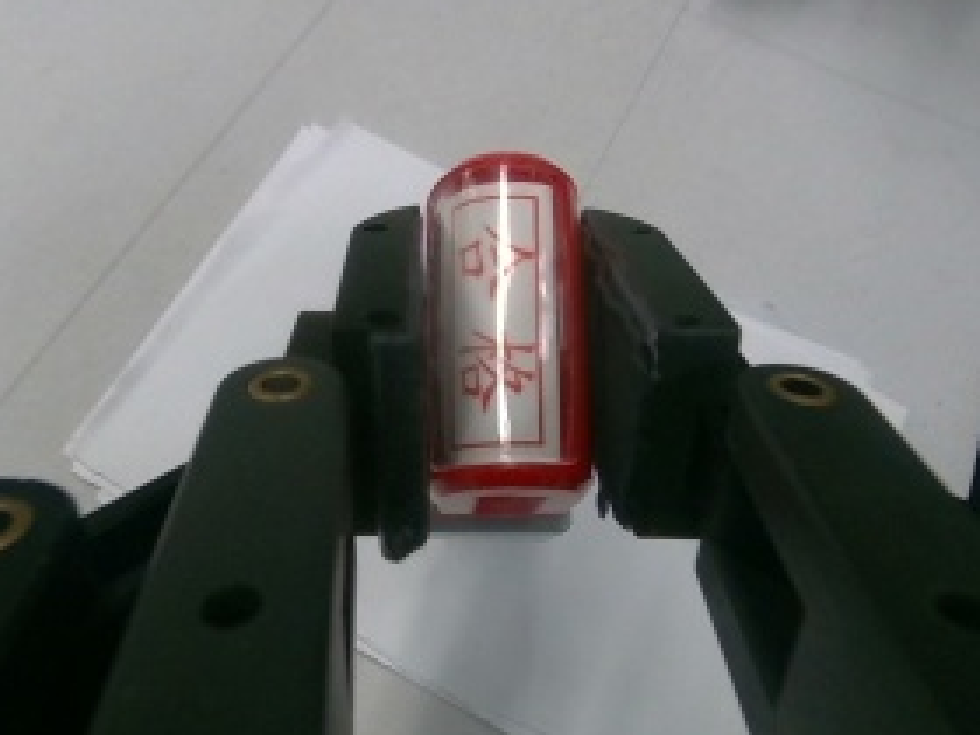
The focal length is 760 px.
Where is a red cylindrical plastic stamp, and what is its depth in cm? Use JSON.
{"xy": [505, 316], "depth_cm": 10.1}
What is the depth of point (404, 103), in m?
0.207
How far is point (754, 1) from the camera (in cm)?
23.3
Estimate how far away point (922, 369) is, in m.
0.184
